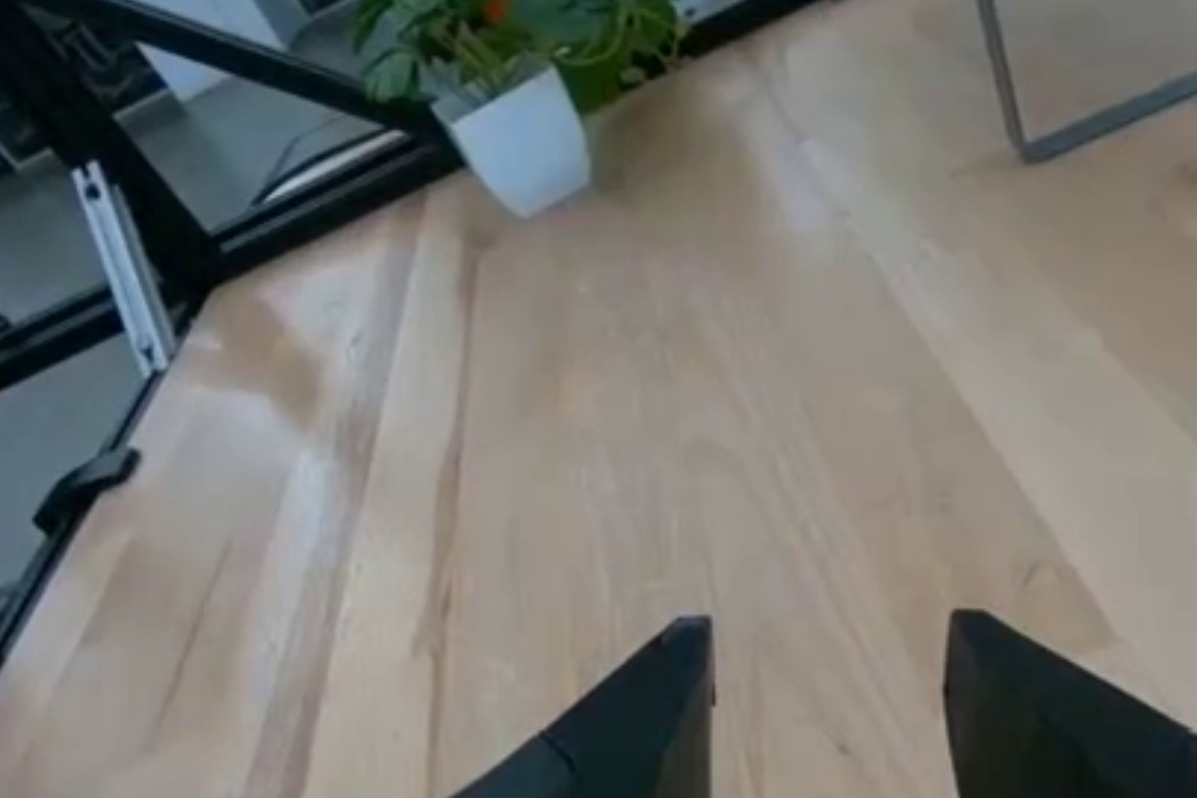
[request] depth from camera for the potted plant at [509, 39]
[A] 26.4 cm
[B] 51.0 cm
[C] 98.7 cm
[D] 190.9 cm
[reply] [B] 51.0 cm
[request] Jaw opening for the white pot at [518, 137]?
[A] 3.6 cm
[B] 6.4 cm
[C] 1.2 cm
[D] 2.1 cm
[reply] [B] 6.4 cm
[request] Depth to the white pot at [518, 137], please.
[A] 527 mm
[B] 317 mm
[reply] [A] 527 mm
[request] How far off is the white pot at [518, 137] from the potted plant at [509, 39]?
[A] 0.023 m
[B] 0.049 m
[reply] [B] 0.049 m
